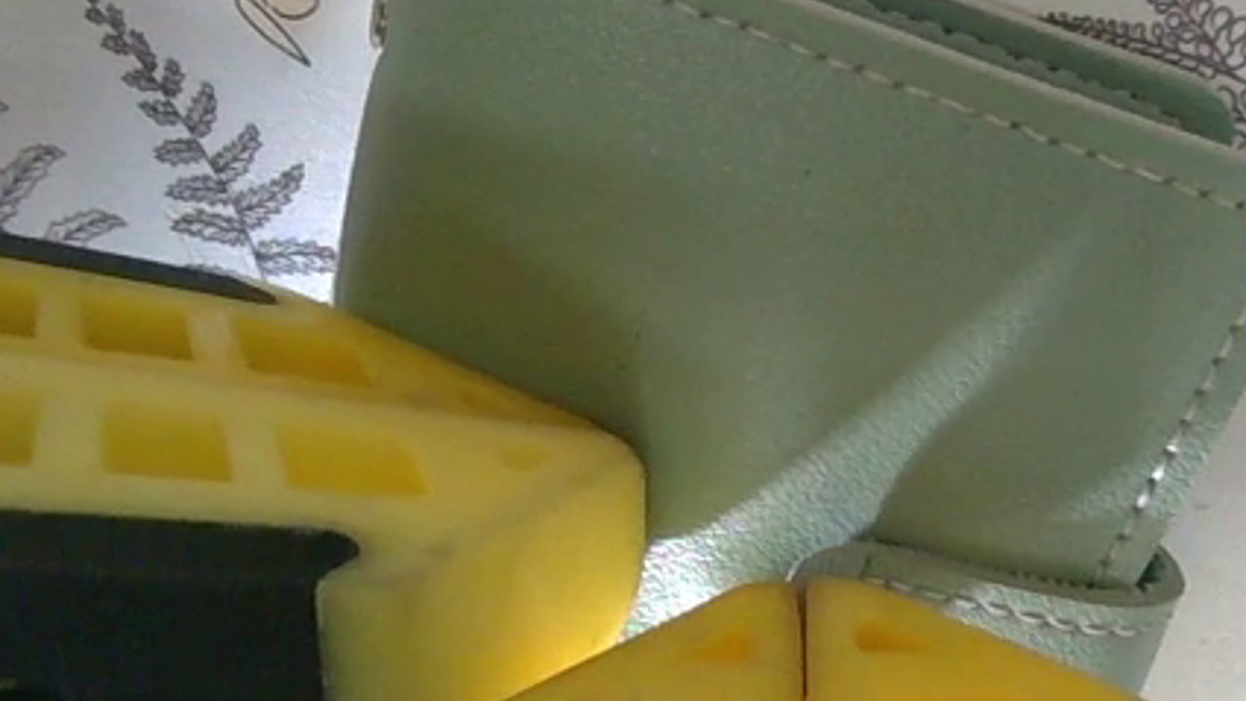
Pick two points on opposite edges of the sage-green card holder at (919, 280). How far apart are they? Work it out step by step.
Physical size ≈ 7.7 cm
Edges: (359, 151), (1203, 456)
Size in the image = √((1203 - 359)² + (456 - 151)²) = 897 px
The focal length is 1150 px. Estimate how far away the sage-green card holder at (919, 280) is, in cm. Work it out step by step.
Depth = focal length · physical size / size in the image = 1150 · 7.7 / 897 = 9.9 cm
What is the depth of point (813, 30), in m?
0.086
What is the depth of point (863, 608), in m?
0.084
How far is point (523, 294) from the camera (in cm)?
9.8
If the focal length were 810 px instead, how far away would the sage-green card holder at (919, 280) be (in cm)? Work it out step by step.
Depth = focal length · physical size / size in the image = 810 · 7.7 / 897 = 7.0 cm
